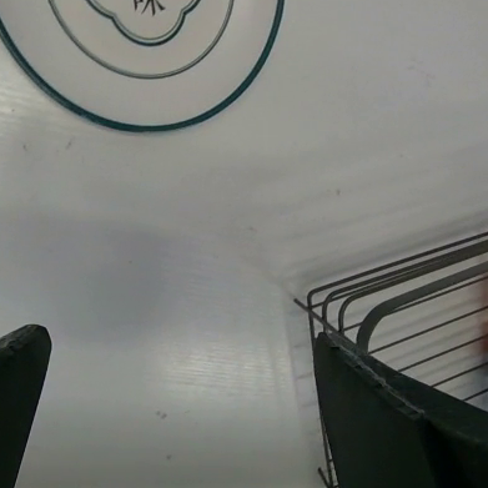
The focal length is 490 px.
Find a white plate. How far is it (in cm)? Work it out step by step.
Position in the image: (136, 55)
Endpoints: (14, 56), (267, 56)
Size in the image = 267 − 14 = 253 px
Real size ≈ 16.3 cm
Depth = focal length × real size ÷ size in the image = 490 × 16.3 ÷ 253 = 31.6 cm
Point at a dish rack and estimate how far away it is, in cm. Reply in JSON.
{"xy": [421, 312], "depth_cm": 44.5}
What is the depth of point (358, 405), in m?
0.107
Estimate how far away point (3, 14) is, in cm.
27.7
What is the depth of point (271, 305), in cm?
38.9
